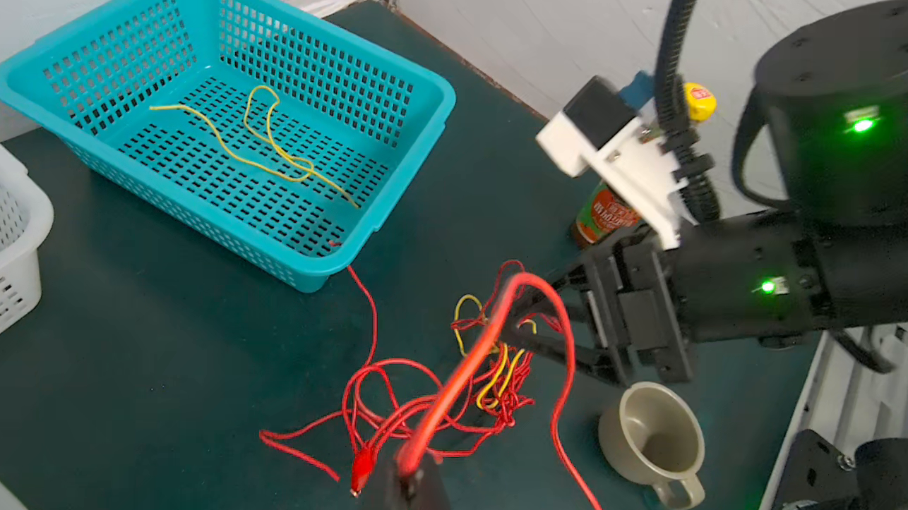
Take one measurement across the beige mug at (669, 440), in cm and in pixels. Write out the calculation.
Physical span ≈ 7.0 cm
Edges: (630, 480), (694, 415)
Span in pixels = √((694 − 630)² + (480 − 415)²) = 91 px
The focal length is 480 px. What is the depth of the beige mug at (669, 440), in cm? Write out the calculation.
Depth = focal length × physical span / span in pixels = 480 × 7.0 / 91 = 36.9 cm
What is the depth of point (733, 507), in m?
0.39
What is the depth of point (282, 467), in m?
0.36
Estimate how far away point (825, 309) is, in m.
0.20
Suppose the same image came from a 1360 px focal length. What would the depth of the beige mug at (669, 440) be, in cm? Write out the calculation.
Depth = focal length × physical span / span in pixels = 1360 × 7.0 / 91 = 104.6 cm
